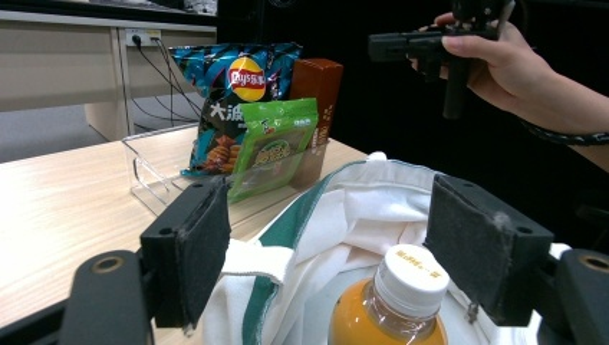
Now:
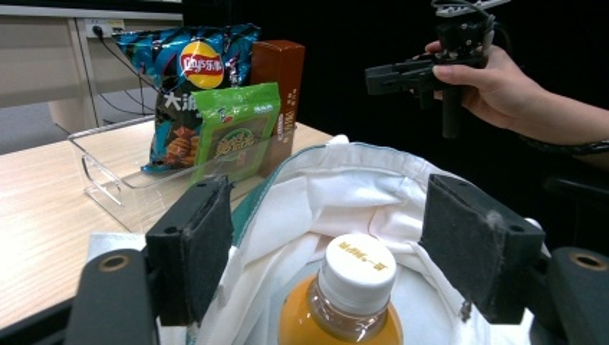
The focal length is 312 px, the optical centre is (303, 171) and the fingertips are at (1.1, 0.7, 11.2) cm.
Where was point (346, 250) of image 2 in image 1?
[404, 258]
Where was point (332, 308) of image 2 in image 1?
[389, 309]
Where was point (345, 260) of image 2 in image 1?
[403, 267]
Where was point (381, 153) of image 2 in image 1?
[415, 171]
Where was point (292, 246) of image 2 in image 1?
[325, 255]
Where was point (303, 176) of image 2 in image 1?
[342, 188]
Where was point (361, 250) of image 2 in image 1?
[416, 259]
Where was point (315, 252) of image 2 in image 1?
[346, 262]
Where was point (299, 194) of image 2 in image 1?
[337, 206]
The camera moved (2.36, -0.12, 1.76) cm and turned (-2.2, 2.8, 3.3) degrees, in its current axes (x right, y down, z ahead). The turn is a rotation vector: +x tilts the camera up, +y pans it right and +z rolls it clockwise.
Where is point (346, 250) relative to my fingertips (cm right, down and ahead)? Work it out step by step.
Match in image 1: (404, 258)
Lens distortion: small
Without the rotation = (404, 258) rotated by (2.2, -2.8, -3.3) degrees = (391, 239)
Parallax in x = 391 - 346 = 45 px
Pixels from centre = 391 - 303 = 88 px
Depth = (focal length · move right - pixels from centre · move ahead) / parallax = (312 · 2.36 - 88 · 1.76) / 45 = (736.32 - 154.88) / 45 = 581.44 / 45 = 12.9 cm
Right of the camera = (x - centre x) · depth / focal length = (346 - 303) · 12.9 / 312 = 1.8 cm
Down from the camera = (y - centre y) · depth / focal length = (250 - 171) · 12.9 / 312 = 3.3 cm
Offset = (right, down, depth) - fingertips = (1.8, 3.3, 12.9) - (1.1, 0.7, 11.2) = (0.7, 2.6, 1.7) cm
If I closed now, would that point be between the fingertips? no
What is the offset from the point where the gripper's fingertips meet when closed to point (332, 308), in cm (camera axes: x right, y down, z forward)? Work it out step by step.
Match in image 1: (389, 309)
Lens distortion: small
Without the rotation = (389, 309) rotated by (2.2, -2.8, -3.3) degrees = (379, 289)
Parallax in x = 379 - 332 = 47 px
Pixels from centre = 379 - 303 = 76 px
Depth = (focal length · move right - pixels from centre · move ahead) / parallax = (312 · 2.36 - 76 · 1.76) / 47 = (736.32 - 133.76) / 47 = 602.56 / 47 = 12.8 cm
Right of the camera = (x - centre x) · depth / focal length = (332 - 303) · 12.8 / 312 = 1.2 cm
Down from the camera = (y - centre y) · depth / focal length = (308 - 171) · 12.8 / 312 = 5.6 cm
Offset = (right, down, depth) - fingertips = (1.2, 5.6, 12.8) - (1.1, 0.7, 11.2) = (0.1, 4.9, 1.6) cm
If I closed now, would that point be between the fingertips? no
